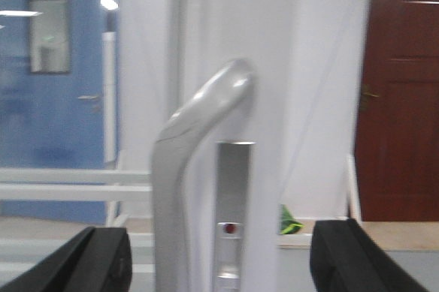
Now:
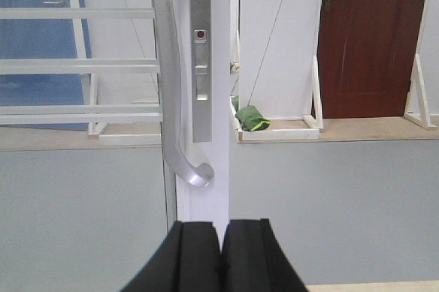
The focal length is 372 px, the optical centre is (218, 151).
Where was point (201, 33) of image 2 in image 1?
[231, 227]
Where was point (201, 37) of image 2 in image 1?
[230, 232]
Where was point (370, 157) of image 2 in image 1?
[421, 275]
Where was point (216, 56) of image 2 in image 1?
[252, 259]
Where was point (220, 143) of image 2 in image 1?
out of view
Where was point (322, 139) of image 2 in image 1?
hidden
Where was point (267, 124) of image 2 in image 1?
[299, 228]
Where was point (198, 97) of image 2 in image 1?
out of view
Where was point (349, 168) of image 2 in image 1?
hidden
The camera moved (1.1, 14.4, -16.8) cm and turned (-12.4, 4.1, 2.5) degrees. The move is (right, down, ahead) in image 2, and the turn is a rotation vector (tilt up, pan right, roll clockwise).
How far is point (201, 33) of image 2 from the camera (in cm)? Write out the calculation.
Same point in image 1: (231, 227)
Lens distortion: small
Corrected for the turn = (231, 227) rotated by (12.4, -4.1, -2.5) degrees = (206, 145)
Disparity in y = 145 - 33 = 112 px
Pixels from centre = 145 - 151 = -6 px
Depth = (focal length * move down - pixels from centre * move ahead) / disparity = (372 * 14.4 - (-6) * (-16.8)) / 112 = (5356.8 - 100.8) / 112 = 5256 / 112 = 46.9 cm
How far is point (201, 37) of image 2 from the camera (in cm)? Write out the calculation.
Same point in image 1: (230, 232)
Lens distortion: small
Corrected for the turn = (230, 232) rotated by (12.4, -4.1, -2.5) degrees = (205, 150)
Disparity in y = 150 - 37 = 113 px
Pixels from centre = 150 - 151 = -1 px
Depth = (focal length * move down - pixels from centre * move ahead) / disparity = (372 * 14.4 - (-1) * (-16.8)) / 113 = (5356.8 - 16.8) / 113 = 5340 / 113 = 47.3 cm
